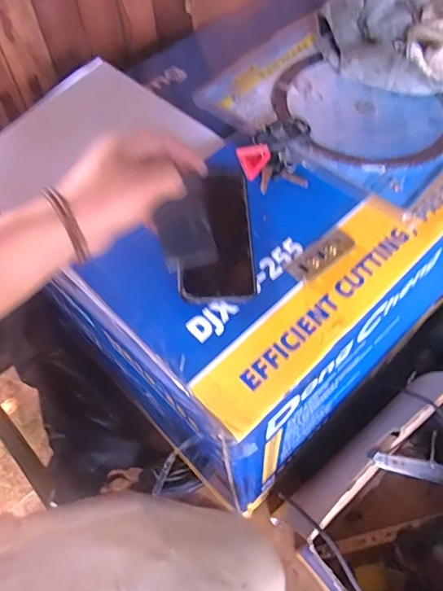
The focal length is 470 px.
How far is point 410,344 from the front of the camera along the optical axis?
2.943 feet

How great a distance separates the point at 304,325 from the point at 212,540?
0.747 ft

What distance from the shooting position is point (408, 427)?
2.184 ft

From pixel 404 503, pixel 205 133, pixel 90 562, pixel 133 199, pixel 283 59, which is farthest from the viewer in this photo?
pixel 404 503

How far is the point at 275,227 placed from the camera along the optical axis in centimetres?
52.1

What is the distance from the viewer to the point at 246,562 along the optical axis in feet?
1.520

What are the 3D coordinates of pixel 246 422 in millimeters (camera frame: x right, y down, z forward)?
(22, 110, 409)

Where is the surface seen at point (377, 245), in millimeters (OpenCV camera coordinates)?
(166, -53, 503)

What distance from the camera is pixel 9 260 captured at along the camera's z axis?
0.348 m

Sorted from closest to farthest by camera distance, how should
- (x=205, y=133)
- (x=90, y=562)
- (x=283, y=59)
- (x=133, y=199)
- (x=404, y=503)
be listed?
(x=133, y=199)
(x=90, y=562)
(x=205, y=133)
(x=283, y=59)
(x=404, y=503)

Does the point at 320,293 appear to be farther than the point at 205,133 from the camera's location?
No

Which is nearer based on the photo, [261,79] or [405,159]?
[405,159]

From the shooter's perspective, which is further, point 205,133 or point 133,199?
point 205,133

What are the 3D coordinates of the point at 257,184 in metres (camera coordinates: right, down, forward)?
(0.041, -0.126, 0.537)

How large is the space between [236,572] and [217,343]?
0.736 feet

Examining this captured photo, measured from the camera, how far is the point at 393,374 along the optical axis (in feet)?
2.866

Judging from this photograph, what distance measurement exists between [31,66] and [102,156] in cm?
45.1

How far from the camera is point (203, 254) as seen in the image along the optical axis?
41.0cm

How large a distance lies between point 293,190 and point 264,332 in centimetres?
18.7

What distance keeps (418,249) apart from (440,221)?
0.049 m

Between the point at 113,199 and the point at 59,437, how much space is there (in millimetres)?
478

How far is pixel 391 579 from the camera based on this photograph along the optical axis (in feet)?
2.191

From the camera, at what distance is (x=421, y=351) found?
0.874 metres
